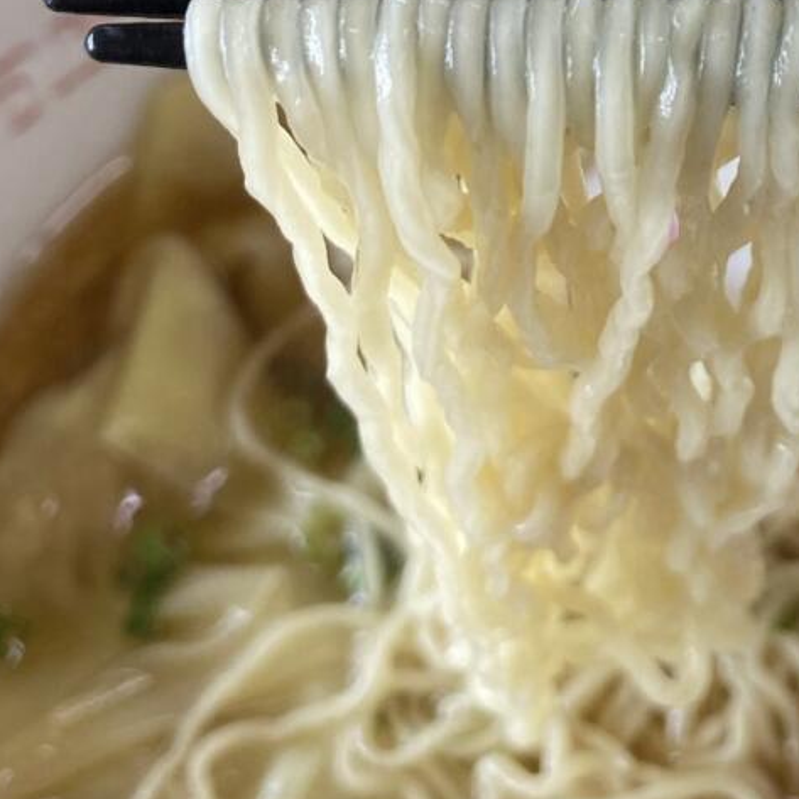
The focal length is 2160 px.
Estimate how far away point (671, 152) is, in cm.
17.3
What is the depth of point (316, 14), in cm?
17.3
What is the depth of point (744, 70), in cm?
17.2
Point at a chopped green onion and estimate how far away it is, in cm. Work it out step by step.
Pixel: (149, 575)
Endpoints: (137, 637), (159, 526)
Apparent size = √((159 − 137)² + (637 − 526)²) = 113 px
Physical size ≈ 1.2 cm
Depth = focal length × physical size ÷ apparent size = 2160 × 1.2 ÷ 113 = 22.9 cm
